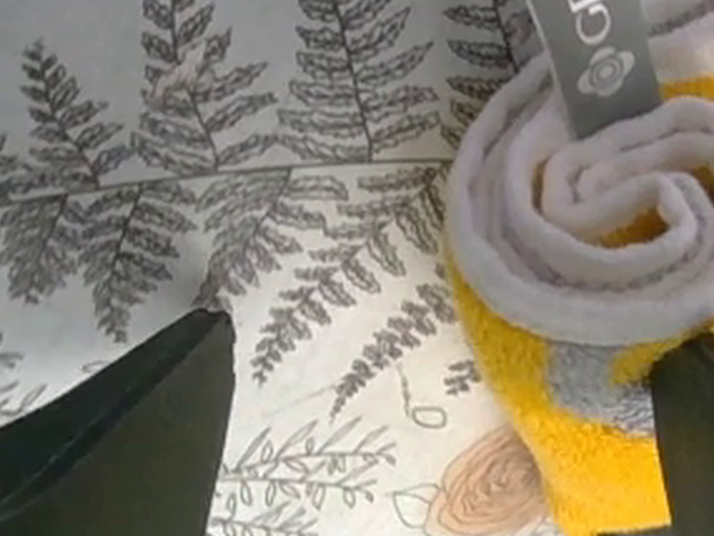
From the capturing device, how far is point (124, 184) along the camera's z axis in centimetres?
13.5

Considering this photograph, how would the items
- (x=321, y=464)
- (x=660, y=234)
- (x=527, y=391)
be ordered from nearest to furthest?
(x=660, y=234), (x=527, y=391), (x=321, y=464)

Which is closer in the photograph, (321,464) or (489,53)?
(489,53)

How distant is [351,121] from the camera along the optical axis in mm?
141

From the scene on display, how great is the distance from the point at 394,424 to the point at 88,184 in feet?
0.259

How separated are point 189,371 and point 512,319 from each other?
1.55 inches

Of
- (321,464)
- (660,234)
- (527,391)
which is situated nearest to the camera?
(660,234)

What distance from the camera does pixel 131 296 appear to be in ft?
0.487

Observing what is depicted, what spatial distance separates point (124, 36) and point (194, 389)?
4.2 cm

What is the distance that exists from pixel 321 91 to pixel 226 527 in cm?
8.9

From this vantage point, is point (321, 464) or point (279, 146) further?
point (321, 464)

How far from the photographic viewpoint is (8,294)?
0.140 m

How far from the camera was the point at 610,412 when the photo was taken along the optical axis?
0.152 metres

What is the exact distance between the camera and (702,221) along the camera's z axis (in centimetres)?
12.5

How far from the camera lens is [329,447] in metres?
0.188

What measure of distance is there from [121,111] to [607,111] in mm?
58

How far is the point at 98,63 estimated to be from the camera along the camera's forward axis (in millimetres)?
123

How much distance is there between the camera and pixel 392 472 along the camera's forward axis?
200mm

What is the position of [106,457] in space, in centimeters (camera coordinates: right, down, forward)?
(-2.2, 1.7, 10.0)

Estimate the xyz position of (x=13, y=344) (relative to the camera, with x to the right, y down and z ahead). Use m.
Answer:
(-0.044, 0.010, 0.146)

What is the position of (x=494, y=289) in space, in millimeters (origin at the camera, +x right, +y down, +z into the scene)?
(17, 3, 133)

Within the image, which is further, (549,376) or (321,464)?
(321,464)

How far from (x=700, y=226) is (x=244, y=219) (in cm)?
5.9
